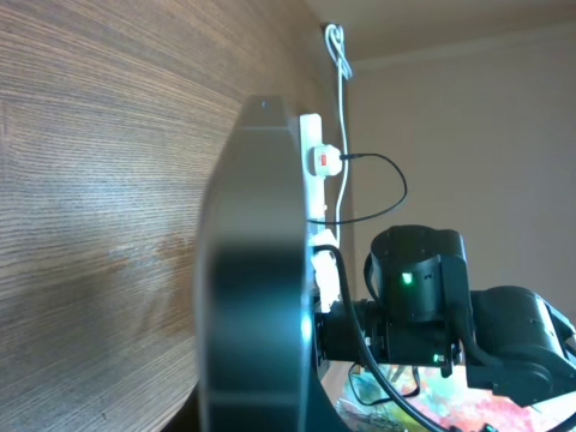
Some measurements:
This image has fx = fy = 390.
Q: How far into the scene is point [153, 165], counting from the camera?
A) 11.8 inches
B) 52.5 inches
C) 19.4 inches
D) 31.9 inches
A: A)
Q: How far from the camera would you say point [545, 157] is?
A) 55.8 inches
B) 34.6 inches
A: B)
Q: Tell me how far into the scene point [227, 53] sits, measured from the camera.
A) 6.4 inches
B) 26.6 inches
C) 10.3 inches
D) 16.5 inches
A: D)
